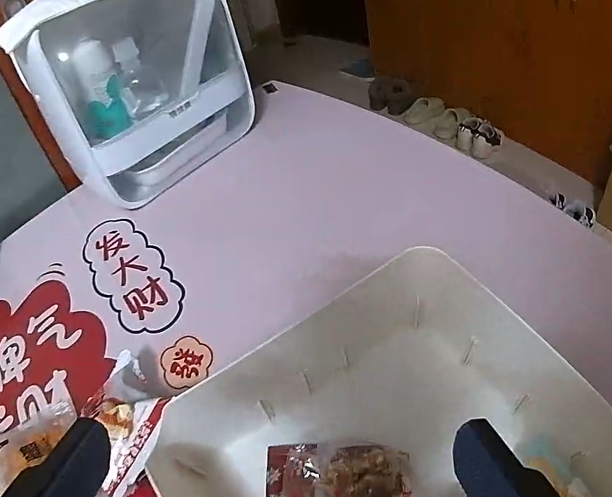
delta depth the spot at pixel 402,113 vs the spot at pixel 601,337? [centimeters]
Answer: About 172.7 cm further away.
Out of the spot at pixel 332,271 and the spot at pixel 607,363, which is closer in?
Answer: The closer one is the spot at pixel 607,363.
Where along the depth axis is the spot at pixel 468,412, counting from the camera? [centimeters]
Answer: The depth is 30.3 cm.
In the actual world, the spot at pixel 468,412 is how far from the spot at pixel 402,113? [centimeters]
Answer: 196.2 cm or so.
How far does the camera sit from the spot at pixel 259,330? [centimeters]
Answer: Depth: 38.9 cm.
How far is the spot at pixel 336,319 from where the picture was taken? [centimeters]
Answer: Depth: 30.0 cm.
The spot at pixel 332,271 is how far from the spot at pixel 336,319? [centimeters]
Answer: roughly 13.0 cm
